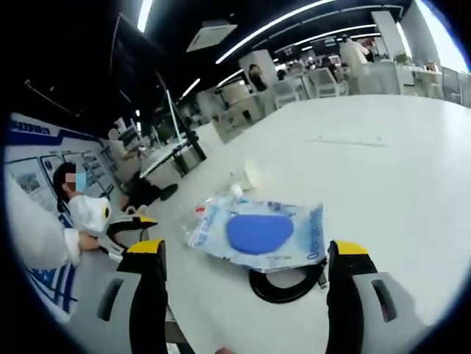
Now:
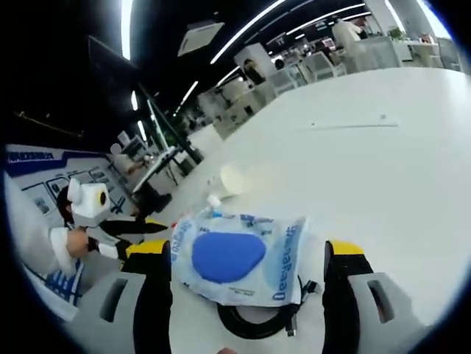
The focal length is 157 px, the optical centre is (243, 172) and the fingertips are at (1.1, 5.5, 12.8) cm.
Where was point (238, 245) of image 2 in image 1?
[269, 224]
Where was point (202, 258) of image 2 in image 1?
[237, 235]
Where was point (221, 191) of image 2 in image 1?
[243, 183]
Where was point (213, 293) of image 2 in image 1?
[254, 262]
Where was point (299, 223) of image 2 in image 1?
[319, 207]
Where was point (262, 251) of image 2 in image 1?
[292, 228]
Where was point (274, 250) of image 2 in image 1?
[301, 227]
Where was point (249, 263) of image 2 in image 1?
[282, 237]
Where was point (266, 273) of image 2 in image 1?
[298, 244]
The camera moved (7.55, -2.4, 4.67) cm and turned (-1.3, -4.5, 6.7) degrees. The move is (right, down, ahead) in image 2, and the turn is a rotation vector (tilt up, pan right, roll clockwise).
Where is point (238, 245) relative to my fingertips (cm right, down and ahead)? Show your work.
Match in image 1: (269, 224)
Lens distortion: too large to triangulate
Depth by eye ≈ 18.1 cm
Right of the camera ≈ -0.7 cm
Down from the camera ≈ 9.2 cm
Offset = (right, down, depth) − fingertips = (-0.7, 9.2, 18.1) − (1.1, 5.5, 12.8) = (-1.8, 3.7, 5.3) cm
Is that point where the fingertips would close? no
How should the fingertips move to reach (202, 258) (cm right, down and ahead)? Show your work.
Match in image 1: (237, 235)
Lens distortion: too large to triangulate
Depth by eye ≈ 18.2 cm
Right of the camera ≈ -5.6 cm
Down from the camera ≈ 11.6 cm
Offset = (right, down, depth) − fingertips = (-5.6, 11.6, 18.2) − (1.1, 5.5, 12.8) = (-6.7, 6.1, 5.4) cm
Is that point where the fingertips would close? no
